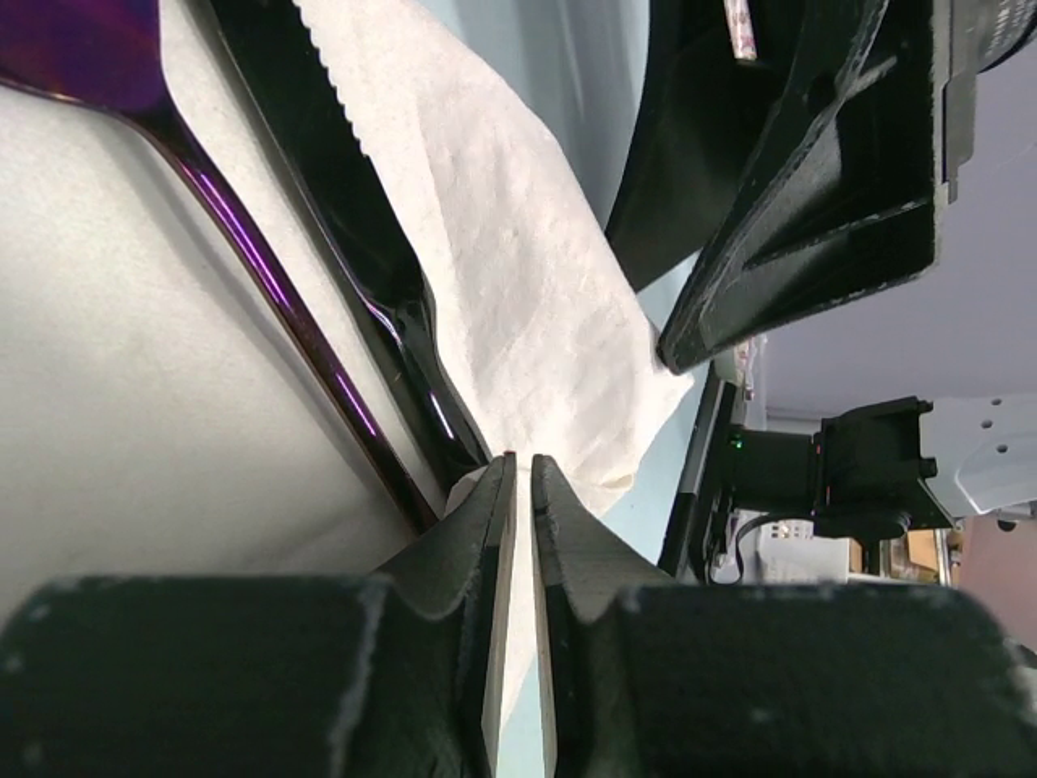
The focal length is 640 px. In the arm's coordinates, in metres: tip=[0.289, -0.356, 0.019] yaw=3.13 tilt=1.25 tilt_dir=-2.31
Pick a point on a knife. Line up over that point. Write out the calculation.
Knife: pixel (358, 234)
Where the gripper would land: (475, 465)
Gap right in the image ≈ -0.043 m
Gap up in the image ≈ 0.050 m
Image right, in the arm's axes = (cos(yaw), sin(yaw)) = (cos(3.13), sin(3.13)) = (-1.000, 0.012)
Image up, in the arm's axes = (-sin(yaw), cos(yaw)) = (-0.012, -1.000)
Move = gap right · image right + gap up · image up = -0.043 · (-1.000, 0.012) + 0.050 · (-0.012, -1.000) = (0.042, -0.051) m
Target = tip + move = (0.289, -0.356) + (0.042, -0.051) = (0.331, -0.407) m
Length of the move = √(0.042² + (-0.051)²) = 0.066 m
Already lined up (within 0.02 m)? 0.066 ≥ 0.02, so no
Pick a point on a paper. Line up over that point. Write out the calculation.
Paper: pixel (174, 444)
Where the gripper would land: (475, 465)
Gap right in the image ≈ -0.077 m
Gap up in the image ≈ 0.017 m
Image right, in the arm's axes = (cos(yaw), sin(yaw)) = (cos(3.13), sin(3.13)) = (-1.000, 0.012)
Image up, in the arm's axes = (-sin(yaw), cos(yaw)) = (-0.012, -1.000)
Move = gap right · image right + gap up · image up = -0.077 · (-1.000, 0.012) + 0.017 · (-0.012, -1.000) = (0.077, -0.018) m
Target = tip + move = (0.289, -0.356) + (0.077, -0.018) = (0.366, -0.374) m
Length of the move = √(0.077² + (-0.018)²) = 0.079 m
Already lined up (within 0.02 m)? 0.079 ≥ 0.02, so no
